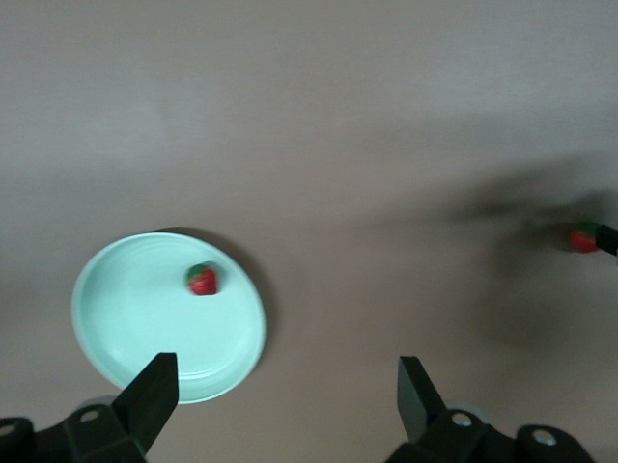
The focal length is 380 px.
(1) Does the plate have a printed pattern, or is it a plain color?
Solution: plain, no pattern
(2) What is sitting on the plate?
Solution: a strawberry
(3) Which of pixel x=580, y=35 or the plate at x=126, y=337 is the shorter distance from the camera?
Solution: Pixel x=580, y=35 is nearer the lens.
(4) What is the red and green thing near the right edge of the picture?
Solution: It looks like a strawberry, next to the tip of something black.
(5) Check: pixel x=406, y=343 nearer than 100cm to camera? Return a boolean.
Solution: True
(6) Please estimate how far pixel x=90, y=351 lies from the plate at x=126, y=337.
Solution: 3.7cm
